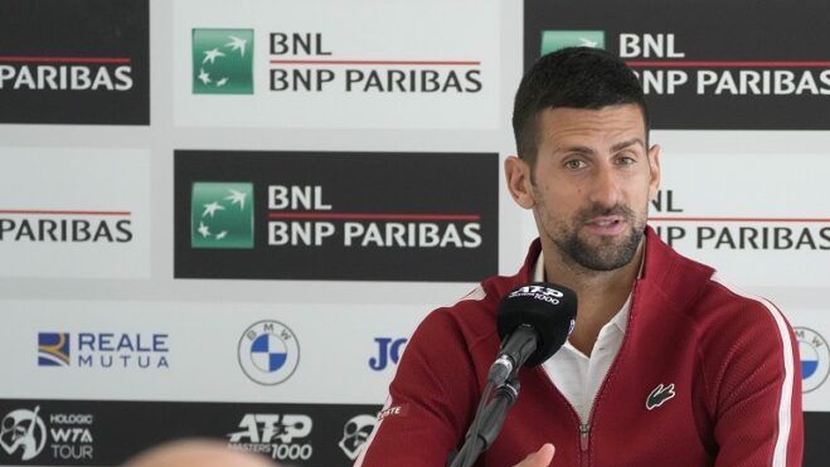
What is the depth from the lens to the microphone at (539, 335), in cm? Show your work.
Opposite edges: (513, 289), (513, 380)
Actual span across the line of sight ≈ 8.7 cm
Span in pixels = 380 - 289 = 91 px
Focal length ≈ 4610 px
Distance = focal length · actual span / span in pixels = 4610 · 8.7 / 91 = 440.7 cm
